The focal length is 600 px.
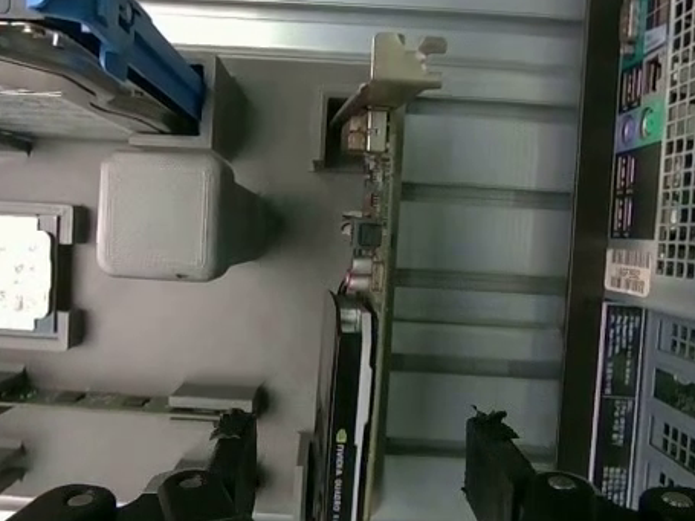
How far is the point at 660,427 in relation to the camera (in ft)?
0.826

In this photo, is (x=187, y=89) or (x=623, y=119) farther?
(x=623, y=119)

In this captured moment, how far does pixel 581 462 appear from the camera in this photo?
269 mm

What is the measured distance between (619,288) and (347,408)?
0.128 m

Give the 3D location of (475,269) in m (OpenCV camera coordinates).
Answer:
(0.059, 0.004, 0.281)

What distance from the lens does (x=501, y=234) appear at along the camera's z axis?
0.280 metres

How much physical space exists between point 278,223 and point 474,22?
12.9 cm

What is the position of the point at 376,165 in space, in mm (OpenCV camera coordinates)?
(10, -33, 206)

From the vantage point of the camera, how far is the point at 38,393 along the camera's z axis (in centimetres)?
26.3

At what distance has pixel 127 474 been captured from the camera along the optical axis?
0.908ft

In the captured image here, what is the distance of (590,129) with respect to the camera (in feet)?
0.855

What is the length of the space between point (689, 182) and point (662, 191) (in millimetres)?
13

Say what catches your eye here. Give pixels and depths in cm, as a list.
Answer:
- gpu (355, 336): 20.1 cm

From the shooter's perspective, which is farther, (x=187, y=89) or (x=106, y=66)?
(x=187, y=89)

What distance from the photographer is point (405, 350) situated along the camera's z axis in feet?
0.931

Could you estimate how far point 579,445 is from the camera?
0.269 meters

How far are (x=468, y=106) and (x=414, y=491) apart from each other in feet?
0.598
